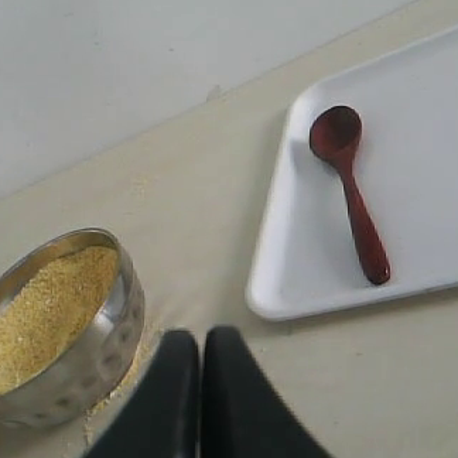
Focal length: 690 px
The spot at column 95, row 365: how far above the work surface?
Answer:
1.7 in
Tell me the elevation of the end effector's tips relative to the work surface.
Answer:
7.5 in
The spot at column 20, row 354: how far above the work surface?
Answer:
1.5 in
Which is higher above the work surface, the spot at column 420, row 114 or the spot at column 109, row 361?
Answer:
the spot at column 109, row 361
